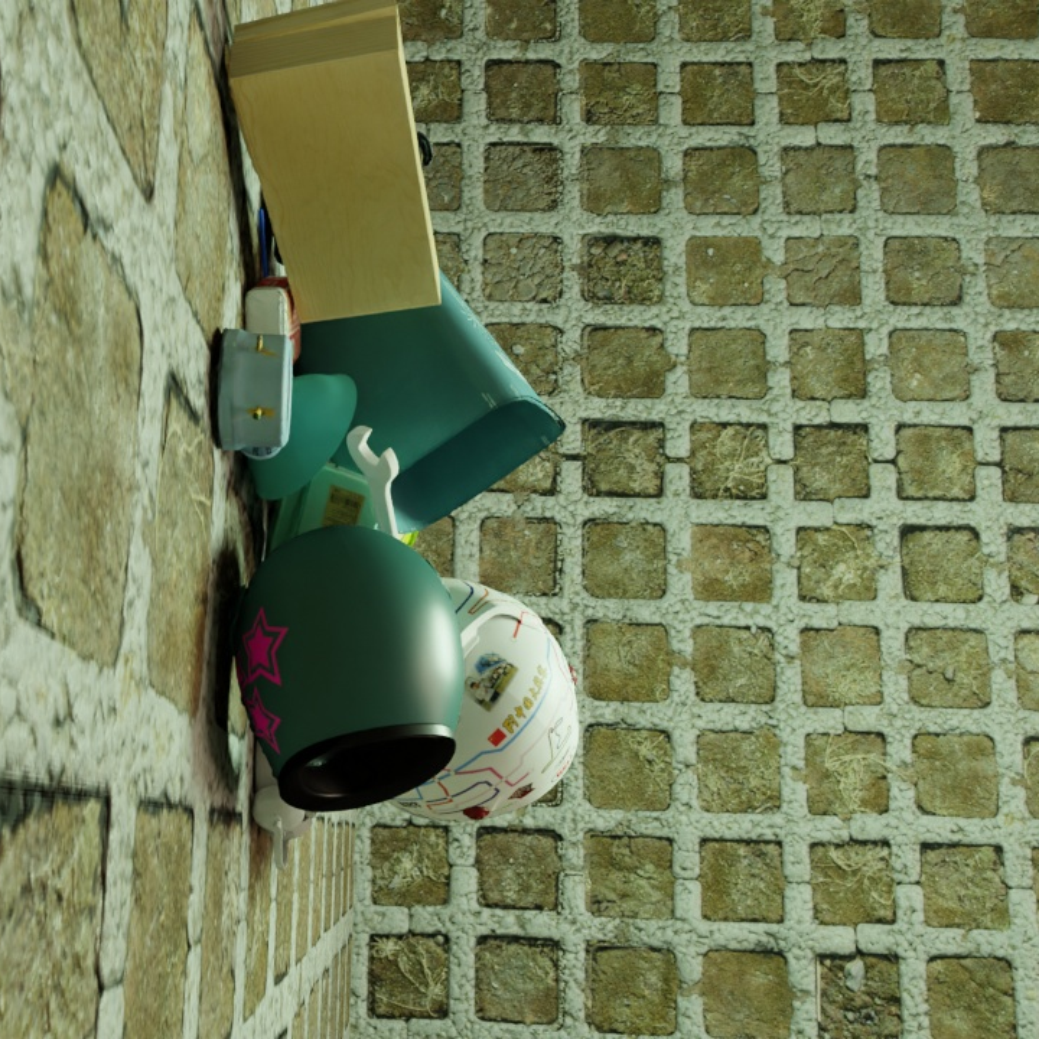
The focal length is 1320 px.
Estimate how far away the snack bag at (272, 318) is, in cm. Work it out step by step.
Edges: (276, 276), (295, 362)
Physical size across the view ~ 7.6 cm
Size in the image = sqrt((295 - 276)**2 + (362 - 276)**2) = 88 px
Depth = focal length * physical size / size in the image = 1320 * 7.6 / 88 = 114.0 cm
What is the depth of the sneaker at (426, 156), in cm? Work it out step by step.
Edges: (258, 255), (432, 140)
Physical size across the view ~ 19.7 cm
Size in the image = sqrt((432 - 258)**2 + (255 - 140)**2) = 209 px
Depth = focal length * physical size / size in the image = 1320 * 19.7 / 209 = 124.4 cm
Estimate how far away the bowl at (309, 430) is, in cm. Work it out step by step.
Edges: (339, 374), (269, 501)
Physical size across the view ~ 11.7 cm
Size in the image = sqrt((339 - 269)**2 + (501 - 374)**2) = 145 px
Depth = focal length * physical size / size in the image = 1320 * 11.7 / 145 = 106.5 cm
